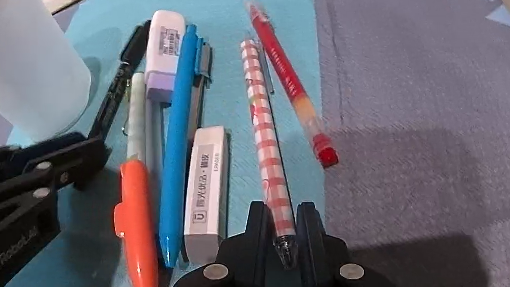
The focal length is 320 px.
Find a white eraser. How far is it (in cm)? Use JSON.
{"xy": [205, 208], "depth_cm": 12.5}
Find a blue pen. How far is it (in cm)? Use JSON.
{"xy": [171, 206], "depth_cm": 12.3}
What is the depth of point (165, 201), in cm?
12.4
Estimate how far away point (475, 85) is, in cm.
15.0
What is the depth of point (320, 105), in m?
0.158
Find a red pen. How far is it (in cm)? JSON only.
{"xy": [324, 151], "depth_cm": 13.8}
